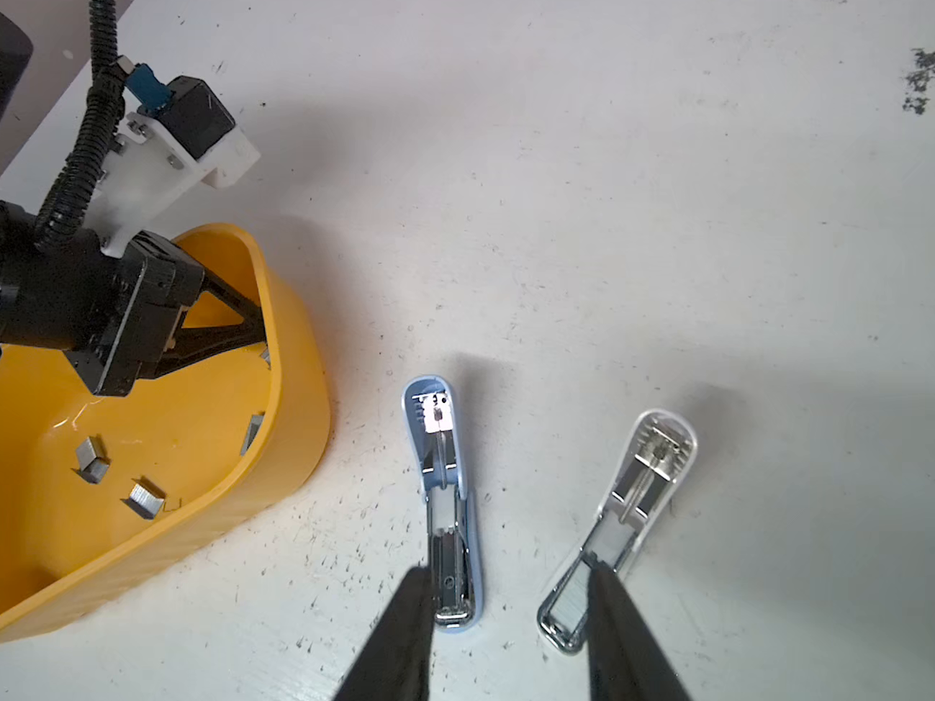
For the fingertips to be even with the yellow tray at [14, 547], the arm must advance fifteen centimetres.
The off-center distance of the yellow tray from the gripper centerline is thirty-one centimetres to the left.
